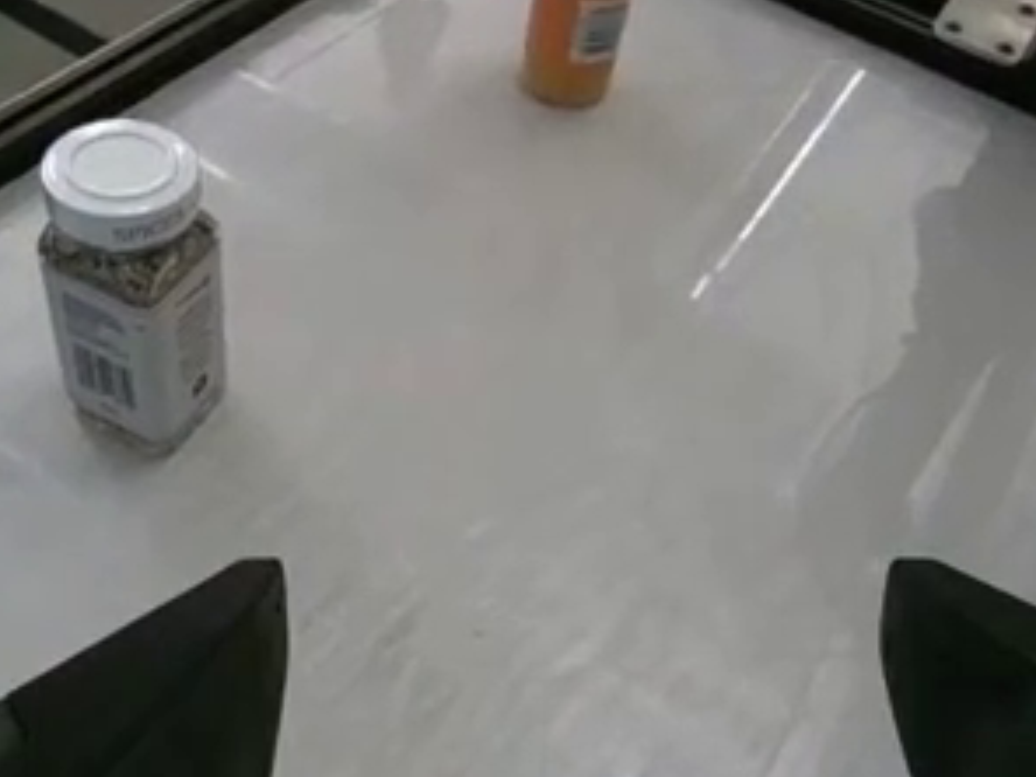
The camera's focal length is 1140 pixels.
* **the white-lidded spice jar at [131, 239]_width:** 5.2 centimeters
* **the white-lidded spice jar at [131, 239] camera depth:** 32.3 centimeters
